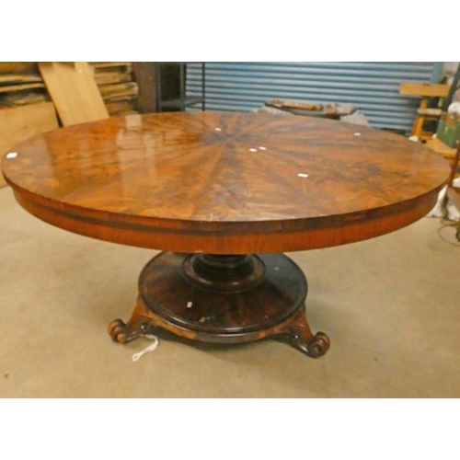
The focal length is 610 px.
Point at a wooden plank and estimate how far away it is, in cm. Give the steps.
Position in the image: (74, 92)
Edge pixels: (50, 63), (96, 120)
Size in the image = sqrt((96 - 50)**2 + (120 - 63)**2) = 73 px
Real size ~ 52.0 cm
Depth = focal length * real size / size in the image = 610 * 52.0 / 73 = 434.5 cm
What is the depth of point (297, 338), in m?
2.738
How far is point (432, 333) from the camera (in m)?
2.842
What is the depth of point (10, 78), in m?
3.948
